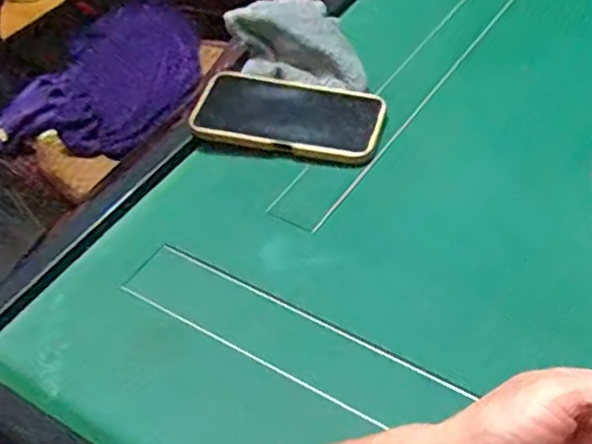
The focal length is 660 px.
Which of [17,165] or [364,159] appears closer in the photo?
[364,159]

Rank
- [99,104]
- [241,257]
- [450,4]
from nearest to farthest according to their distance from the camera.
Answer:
[241,257], [450,4], [99,104]

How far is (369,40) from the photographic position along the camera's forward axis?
0.696 metres

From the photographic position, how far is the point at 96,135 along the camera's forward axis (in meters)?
1.126

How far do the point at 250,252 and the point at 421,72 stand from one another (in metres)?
0.263

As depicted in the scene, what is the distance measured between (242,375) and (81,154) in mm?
716

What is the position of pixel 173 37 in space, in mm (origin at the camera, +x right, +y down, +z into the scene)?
(-191, -294, 1144)

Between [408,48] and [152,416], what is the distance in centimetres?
43.7

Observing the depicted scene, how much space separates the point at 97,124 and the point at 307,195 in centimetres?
63.6

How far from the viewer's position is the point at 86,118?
44.21 inches

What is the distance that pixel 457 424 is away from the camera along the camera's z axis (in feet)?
1.060

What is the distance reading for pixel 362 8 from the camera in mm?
747

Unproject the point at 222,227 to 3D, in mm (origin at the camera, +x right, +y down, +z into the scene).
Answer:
(-60, 5, 576)

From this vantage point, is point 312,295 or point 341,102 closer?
point 312,295

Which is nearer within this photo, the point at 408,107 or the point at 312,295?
the point at 312,295

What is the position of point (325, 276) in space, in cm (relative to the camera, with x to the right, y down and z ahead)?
(2.5, 4.5, 54.4)

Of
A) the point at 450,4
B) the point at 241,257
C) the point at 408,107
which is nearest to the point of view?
the point at 241,257

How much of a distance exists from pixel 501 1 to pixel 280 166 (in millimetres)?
323

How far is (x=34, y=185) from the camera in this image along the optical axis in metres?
1.162

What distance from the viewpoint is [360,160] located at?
597 millimetres

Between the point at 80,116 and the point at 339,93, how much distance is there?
0.602 meters

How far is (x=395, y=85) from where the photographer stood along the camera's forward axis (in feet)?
2.154

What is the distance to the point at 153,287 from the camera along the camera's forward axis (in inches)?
21.69
